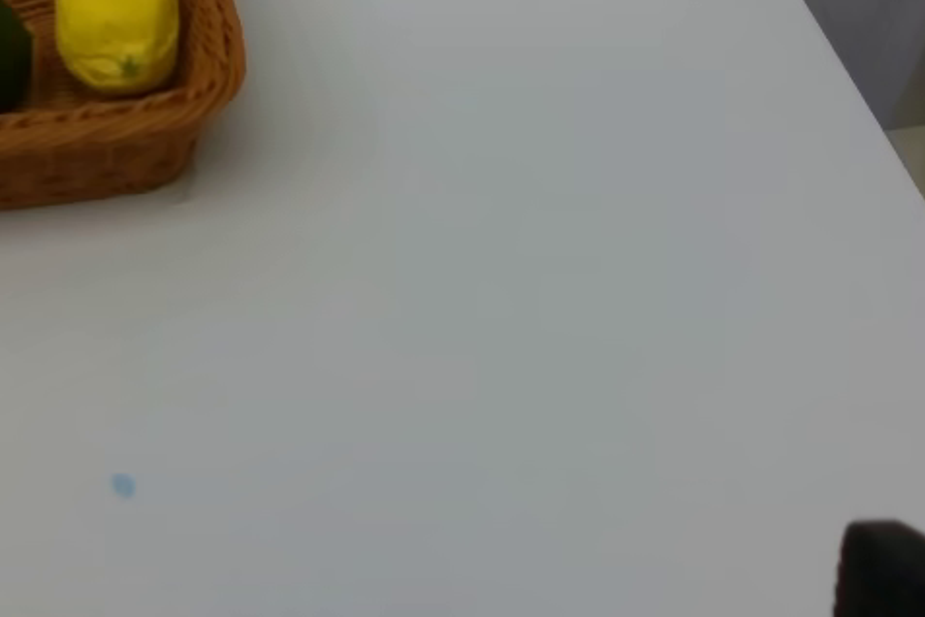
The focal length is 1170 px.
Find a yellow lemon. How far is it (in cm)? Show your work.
Location: (117, 10)
Edge pixels: (57, 16), (179, 16)
Size in the image = 179 - 57 = 122 px
Physical size ~ 5.6 cm
Depth = focal length * physical size / size in the image = 1170 * 5.6 / 122 = 53.7 cm
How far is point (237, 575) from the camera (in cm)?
42.0
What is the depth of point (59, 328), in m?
0.502
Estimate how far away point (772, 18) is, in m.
0.643
